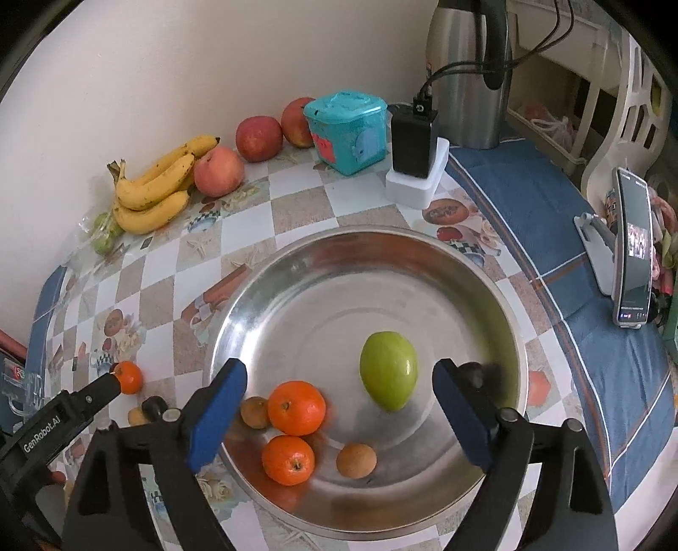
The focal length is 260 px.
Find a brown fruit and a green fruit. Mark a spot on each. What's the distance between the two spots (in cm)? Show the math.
Brown fruit: at (356, 460), depth ≈ 14.1 cm
Green fruit: at (389, 371), depth ≈ 15.3 cm
Difference in the image plane ≈ 6.2 cm
Depth difference = 15.3 − 14.1 = 1.2 cm
Distance = √(difference in the image plane² + depth difference²) = √(6.2² + 1.2²) = 6.3 cm
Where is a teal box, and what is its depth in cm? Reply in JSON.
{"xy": [347, 121], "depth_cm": 22.6}
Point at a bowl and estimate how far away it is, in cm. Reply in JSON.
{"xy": [302, 318], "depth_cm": 21.6}
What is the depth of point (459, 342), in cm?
18.3
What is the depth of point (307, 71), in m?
0.30
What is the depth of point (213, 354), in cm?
17.9
